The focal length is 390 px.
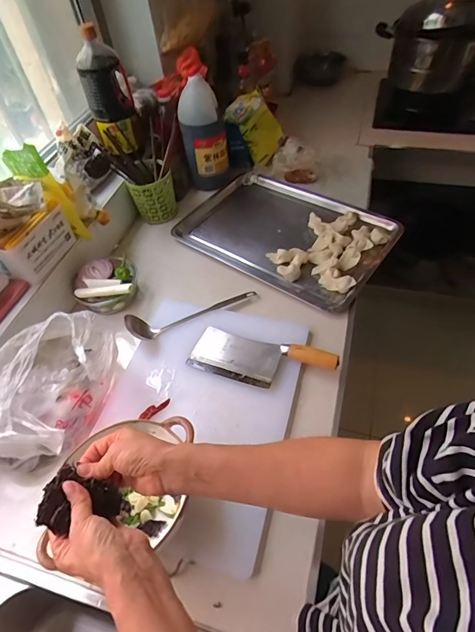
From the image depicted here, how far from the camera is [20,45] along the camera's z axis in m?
1.055

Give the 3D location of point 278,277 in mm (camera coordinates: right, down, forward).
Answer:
(93, -87, 866)

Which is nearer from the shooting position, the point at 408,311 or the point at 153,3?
the point at 153,3

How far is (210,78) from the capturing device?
1.285 metres

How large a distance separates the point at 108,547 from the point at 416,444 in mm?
288

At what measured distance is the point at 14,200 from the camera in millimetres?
742

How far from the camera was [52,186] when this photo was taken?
2.495 ft

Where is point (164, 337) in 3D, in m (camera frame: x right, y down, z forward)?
(-0.145, 0.042, 0.764)

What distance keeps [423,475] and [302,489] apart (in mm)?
132

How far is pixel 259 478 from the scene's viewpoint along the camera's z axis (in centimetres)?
39.5

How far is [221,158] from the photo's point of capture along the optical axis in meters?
1.075

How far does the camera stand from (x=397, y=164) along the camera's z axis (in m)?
1.269

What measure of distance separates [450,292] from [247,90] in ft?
3.892

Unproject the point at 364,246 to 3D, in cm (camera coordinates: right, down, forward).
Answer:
(29.2, -16.0, 88.9)

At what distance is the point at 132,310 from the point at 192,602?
0.610m

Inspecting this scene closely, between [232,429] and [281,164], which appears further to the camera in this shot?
[281,164]

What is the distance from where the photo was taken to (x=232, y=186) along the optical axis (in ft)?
3.670

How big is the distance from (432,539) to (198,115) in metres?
0.992

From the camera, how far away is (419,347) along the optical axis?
191.8 cm

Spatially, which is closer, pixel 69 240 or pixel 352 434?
pixel 69 240

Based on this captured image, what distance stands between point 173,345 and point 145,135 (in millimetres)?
667

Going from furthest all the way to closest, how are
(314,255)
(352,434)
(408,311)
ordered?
1. (408,311)
2. (352,434)
3. (314,255)

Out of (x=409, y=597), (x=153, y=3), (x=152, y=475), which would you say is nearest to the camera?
(x=409, y=597)
